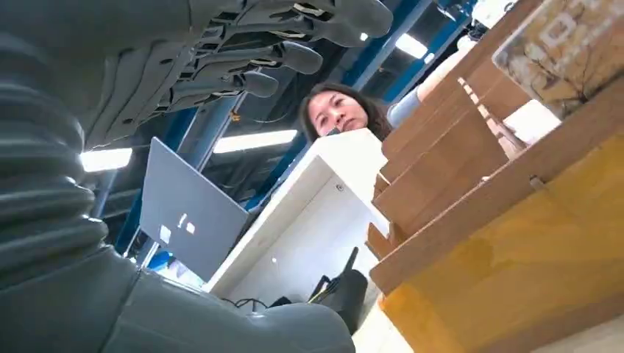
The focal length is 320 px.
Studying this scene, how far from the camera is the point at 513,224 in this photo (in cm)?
13.1

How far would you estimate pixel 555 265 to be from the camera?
0.417 ft

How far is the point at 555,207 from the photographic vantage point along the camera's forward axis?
0.12m

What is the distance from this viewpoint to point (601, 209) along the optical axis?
0.383 feet

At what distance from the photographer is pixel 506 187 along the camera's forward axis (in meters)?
0.13

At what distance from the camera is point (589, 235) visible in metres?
0.12

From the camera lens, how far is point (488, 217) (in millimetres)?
135

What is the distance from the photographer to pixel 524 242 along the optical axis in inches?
5.14
